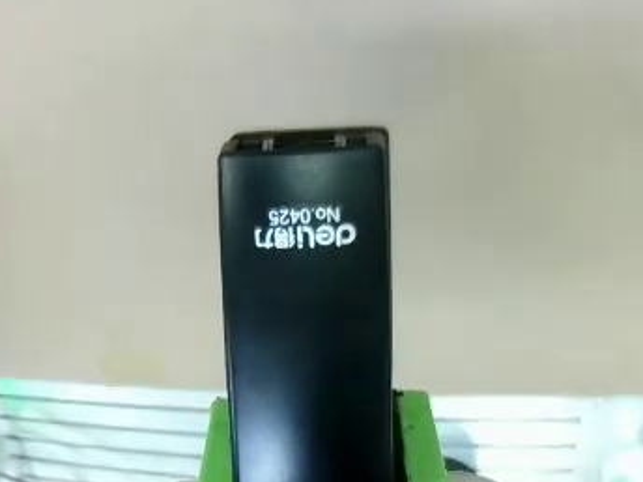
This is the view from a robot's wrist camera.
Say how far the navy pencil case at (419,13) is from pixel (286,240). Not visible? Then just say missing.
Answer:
missing
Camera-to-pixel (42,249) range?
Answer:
~15.0 in
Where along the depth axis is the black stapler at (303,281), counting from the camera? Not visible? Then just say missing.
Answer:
~4.3 in
